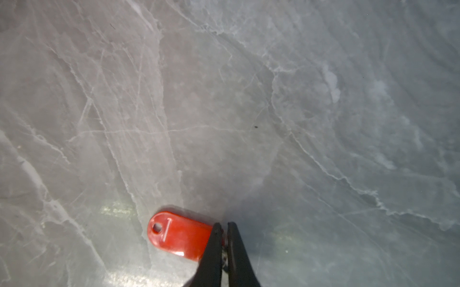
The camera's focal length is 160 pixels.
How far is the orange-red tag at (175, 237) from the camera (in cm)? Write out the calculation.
Physical size ~ 2.1 cm
Opposite edges: (171, 252), (183, 217)
Apparent size = sqrt((183 - 171)**2 + (252 - 217)**2) = 37 px
Distance = focal length * physical size / apparent size = 160 * 2.1 / 37 = 9.1 cm
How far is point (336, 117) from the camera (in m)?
0.11
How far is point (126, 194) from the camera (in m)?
0.10
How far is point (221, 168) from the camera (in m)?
0.10
